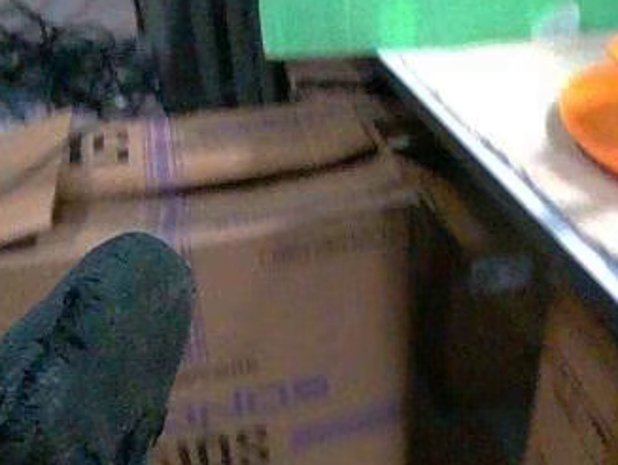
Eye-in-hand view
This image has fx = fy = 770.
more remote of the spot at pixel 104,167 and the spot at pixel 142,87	The spot at pixel 142,87
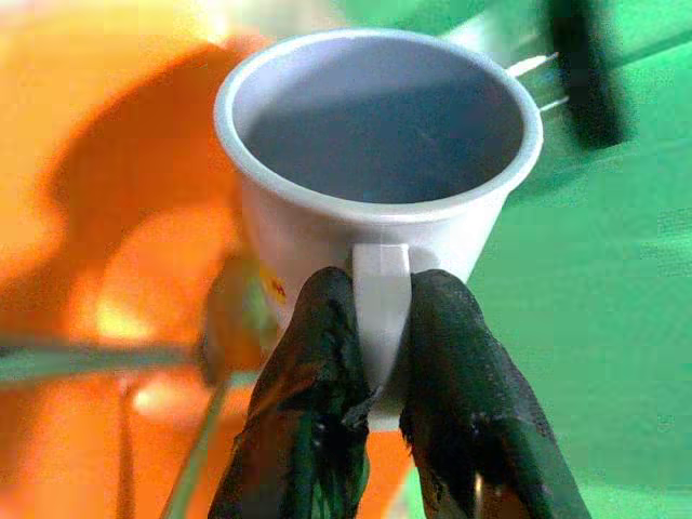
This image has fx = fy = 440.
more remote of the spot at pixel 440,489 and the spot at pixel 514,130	The spot at pixel 514,130
